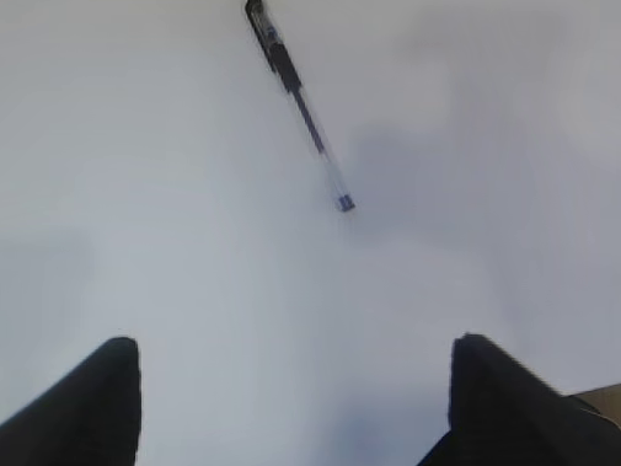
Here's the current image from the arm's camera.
[request] Tell me if pixel (522, 440) is farther away than pixel (295, 266).
1) No
2) Yes
[reply] 1
[request] What's nearer the camera in this picture, pixel (574, 444) or pixel (497, 364)?
1) pixel (574, 444)
2) pixel (497, 364)
[reply] 1
[request] Taking depth into account, what's the distance between pixel (574, 444) and pixel (572, 169)?
1) 8.0cm
2) 12.9cm
3) 33.7cm
4) 20.8cm
[reply] 3
